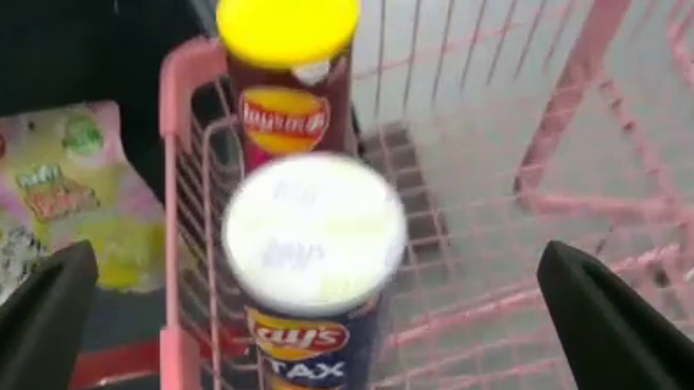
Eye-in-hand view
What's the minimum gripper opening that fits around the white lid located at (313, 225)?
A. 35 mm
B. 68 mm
B
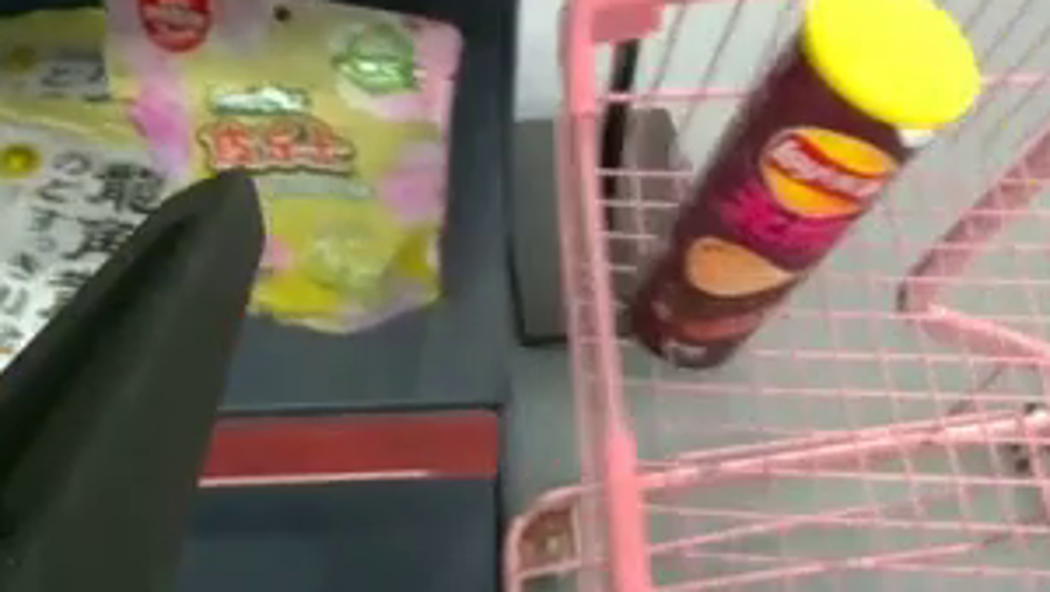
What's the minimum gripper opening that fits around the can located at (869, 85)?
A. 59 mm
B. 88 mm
A
